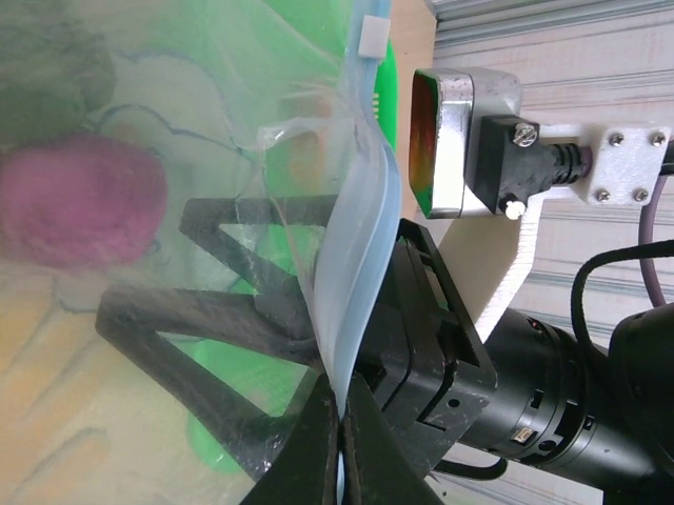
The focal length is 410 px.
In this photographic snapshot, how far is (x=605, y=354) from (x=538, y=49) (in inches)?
29.49

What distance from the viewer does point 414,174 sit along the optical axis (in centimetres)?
14.4

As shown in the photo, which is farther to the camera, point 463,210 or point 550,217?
point 550,217

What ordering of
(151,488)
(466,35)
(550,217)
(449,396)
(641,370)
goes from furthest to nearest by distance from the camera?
(466,35), (550,217), (151,488), (641,370), (449,396)

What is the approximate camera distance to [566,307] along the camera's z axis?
69.7 cm

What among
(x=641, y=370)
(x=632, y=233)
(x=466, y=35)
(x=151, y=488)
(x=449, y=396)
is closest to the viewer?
(x=449, y=396)

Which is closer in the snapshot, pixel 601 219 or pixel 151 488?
pixel 151 488

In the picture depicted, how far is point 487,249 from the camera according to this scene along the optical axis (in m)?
0.128

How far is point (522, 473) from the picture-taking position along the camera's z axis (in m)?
0.728

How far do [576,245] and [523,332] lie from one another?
646 mm

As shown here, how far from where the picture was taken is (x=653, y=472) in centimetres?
14.8

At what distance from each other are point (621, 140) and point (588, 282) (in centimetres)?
69.0

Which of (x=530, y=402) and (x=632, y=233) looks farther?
(x=632, y=233)

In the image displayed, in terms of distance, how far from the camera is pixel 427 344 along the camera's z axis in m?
0.110

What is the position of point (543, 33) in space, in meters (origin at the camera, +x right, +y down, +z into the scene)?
(0.376, -0.386, 0.722)

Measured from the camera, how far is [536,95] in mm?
727

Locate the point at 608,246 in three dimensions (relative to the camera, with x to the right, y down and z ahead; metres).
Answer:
(0.451, -0.005, 0.666)

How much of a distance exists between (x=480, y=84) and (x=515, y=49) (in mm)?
776

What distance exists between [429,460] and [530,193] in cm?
7.7

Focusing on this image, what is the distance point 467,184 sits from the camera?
0.380 ft

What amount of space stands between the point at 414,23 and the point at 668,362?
2.248 feet

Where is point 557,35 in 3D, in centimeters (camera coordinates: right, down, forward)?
(39.4, -37.6, 71.1)

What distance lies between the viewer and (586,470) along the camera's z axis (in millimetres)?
149
